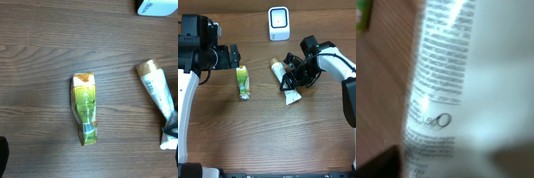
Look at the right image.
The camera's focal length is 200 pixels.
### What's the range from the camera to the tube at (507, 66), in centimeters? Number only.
5.9

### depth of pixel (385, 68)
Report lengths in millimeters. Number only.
189

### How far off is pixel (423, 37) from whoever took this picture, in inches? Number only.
2.5

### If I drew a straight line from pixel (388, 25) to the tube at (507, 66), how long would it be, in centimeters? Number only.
13.6

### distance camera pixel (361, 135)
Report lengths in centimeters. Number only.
27.2

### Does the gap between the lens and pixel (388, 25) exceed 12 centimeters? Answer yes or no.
Yes

